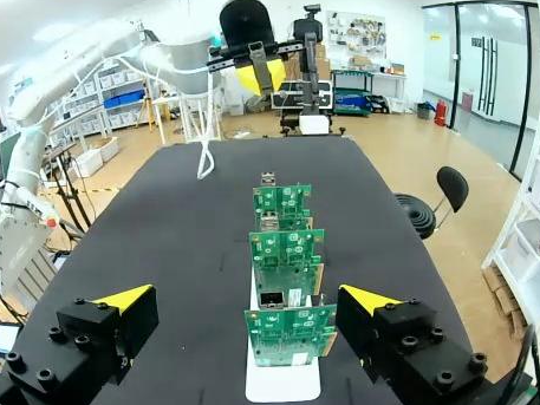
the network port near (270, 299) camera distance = 0.15 meters
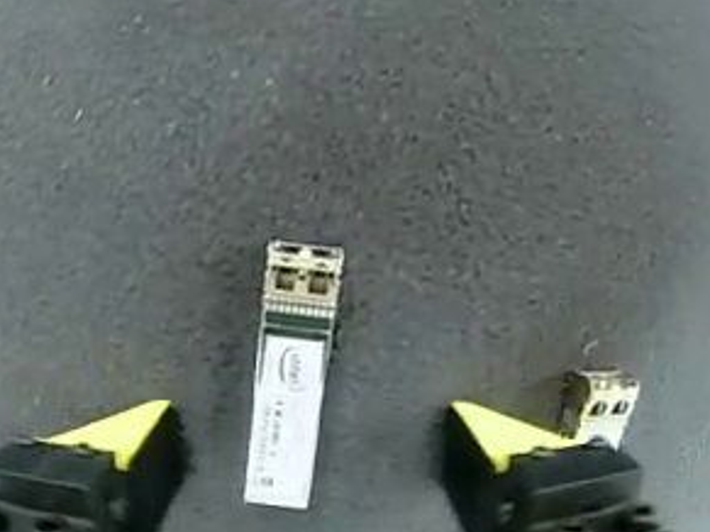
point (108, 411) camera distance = 0.10 meters
